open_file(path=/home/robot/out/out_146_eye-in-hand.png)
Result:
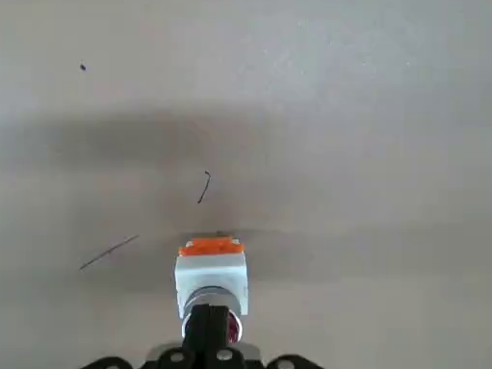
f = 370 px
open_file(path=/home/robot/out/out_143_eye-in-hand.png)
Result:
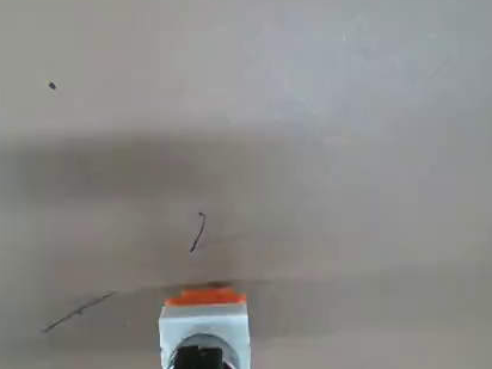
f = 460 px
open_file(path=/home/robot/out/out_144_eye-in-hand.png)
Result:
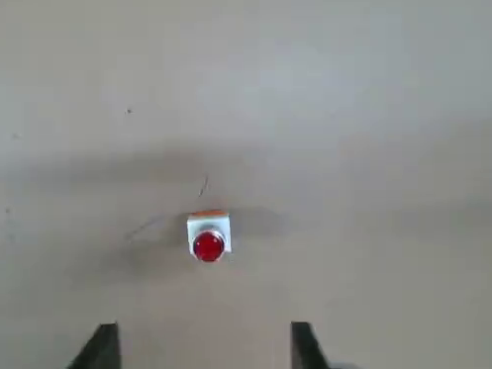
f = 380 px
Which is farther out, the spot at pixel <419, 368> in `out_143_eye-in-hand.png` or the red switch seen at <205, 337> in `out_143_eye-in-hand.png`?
the spot at pixel <419, 368> in `out_143_eye-in-hand.png`

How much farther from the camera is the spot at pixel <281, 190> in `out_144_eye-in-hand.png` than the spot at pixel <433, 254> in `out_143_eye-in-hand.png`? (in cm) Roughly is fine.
14 centimetres

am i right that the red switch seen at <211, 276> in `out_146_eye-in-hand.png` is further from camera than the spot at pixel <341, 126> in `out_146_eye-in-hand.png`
no

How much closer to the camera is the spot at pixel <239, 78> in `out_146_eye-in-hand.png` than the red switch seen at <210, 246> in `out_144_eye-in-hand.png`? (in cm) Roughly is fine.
9 centimetres

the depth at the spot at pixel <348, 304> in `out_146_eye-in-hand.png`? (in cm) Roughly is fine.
about 25 centimetres

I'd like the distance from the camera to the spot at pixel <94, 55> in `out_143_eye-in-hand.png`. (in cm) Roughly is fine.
about 21 centimetres

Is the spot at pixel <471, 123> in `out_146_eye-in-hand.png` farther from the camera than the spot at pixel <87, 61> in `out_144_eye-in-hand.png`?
no

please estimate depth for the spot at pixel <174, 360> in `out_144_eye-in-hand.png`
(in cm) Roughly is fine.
about 40 centimetres

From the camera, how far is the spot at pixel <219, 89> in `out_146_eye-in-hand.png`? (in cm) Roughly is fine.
about 21 centimetres

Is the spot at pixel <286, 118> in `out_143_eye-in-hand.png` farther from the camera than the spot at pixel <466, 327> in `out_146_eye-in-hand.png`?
no

